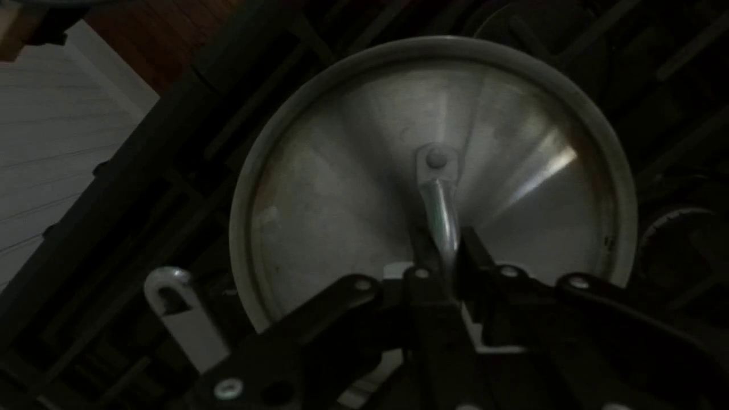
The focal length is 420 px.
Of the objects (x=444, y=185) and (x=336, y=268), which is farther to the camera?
(x=336, y=268)

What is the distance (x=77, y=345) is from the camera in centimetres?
37.8

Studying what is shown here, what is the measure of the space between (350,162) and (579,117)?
10.2cm

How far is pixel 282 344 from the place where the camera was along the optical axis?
9.5 centimetres

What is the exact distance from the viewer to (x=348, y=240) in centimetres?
19.4

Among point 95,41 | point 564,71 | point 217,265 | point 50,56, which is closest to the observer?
point 564,71

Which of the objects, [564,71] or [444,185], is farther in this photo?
[564,71]

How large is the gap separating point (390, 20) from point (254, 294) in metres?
0.194

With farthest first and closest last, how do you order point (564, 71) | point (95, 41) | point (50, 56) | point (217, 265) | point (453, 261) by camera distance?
point (95, 41) → point (50, 56) → point (217, 265) → point (564, 71) → point (453, 261)

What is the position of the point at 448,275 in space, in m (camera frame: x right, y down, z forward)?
(0.029, 0.025, 0.151)

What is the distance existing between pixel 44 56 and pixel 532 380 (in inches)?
49.82

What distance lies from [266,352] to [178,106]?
0.872ft

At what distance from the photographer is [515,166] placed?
7.24 inches

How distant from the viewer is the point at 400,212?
188 mm

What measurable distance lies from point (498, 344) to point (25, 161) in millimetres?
887

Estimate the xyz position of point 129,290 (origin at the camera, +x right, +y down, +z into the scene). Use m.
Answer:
(-0.204, 0.072, 0.360)

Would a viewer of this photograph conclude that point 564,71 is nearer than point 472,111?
No

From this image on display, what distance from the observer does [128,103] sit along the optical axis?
1.108 m

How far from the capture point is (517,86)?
0.183m

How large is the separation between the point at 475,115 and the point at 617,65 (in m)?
0.175

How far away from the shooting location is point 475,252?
0.472 feet

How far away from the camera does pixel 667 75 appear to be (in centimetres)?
27.0

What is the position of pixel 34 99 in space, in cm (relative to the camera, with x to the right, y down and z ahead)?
(-68.0, -21.9, 85.6)
